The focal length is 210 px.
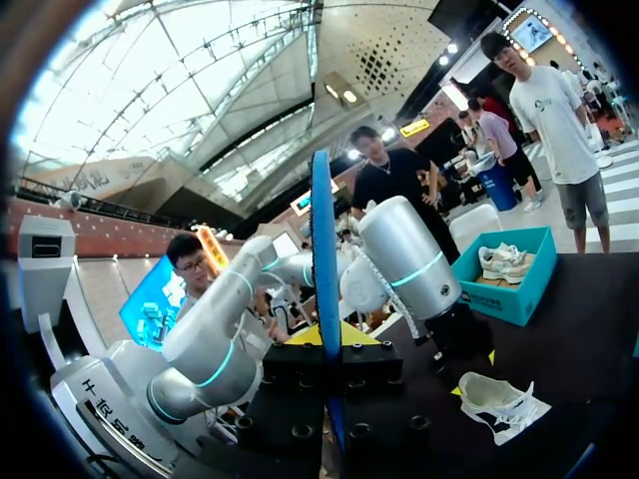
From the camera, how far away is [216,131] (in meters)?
3.829

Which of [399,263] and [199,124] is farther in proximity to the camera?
[199,124]

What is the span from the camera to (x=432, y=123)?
4.819m

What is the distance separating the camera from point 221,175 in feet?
16.720

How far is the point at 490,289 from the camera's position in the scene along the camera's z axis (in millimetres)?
463

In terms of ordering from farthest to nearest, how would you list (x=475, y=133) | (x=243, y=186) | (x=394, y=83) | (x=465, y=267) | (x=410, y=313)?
(x=243, y=186), (x=394, y=83), (x=475, y=133), (x=465, y=267), (x=410, y=313)

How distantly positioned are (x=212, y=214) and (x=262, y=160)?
7.617 feet

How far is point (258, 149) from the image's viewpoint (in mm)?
5468

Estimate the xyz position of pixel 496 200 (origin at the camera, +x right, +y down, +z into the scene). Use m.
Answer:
(2.520, -0.704, 2.479)

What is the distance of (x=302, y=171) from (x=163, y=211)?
4788 mm

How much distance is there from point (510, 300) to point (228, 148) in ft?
19.485

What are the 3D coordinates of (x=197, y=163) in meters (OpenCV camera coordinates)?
(-3.378, -2.042, 4.118)

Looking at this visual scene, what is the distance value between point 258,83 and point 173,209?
376.5 centimetres

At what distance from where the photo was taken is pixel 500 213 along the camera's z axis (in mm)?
2455

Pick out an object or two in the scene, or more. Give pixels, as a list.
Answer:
- insole (324, 249)
- shoe (499, 399)

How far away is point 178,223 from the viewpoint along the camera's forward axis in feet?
15.081

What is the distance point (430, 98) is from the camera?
4545mm

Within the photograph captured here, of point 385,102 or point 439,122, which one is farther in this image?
point 385,102
